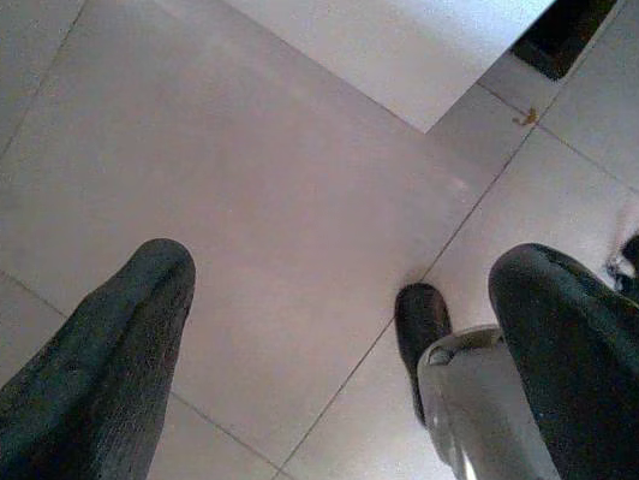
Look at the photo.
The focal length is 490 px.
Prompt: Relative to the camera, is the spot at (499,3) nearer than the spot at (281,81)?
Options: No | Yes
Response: Yes

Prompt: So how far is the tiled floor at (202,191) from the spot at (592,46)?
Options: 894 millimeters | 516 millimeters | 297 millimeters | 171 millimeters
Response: 516 millimeters

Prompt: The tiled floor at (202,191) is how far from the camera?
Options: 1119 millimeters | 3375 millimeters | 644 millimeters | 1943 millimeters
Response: 644 millimeters

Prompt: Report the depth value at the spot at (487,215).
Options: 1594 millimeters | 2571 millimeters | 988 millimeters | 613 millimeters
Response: 613 millimeters

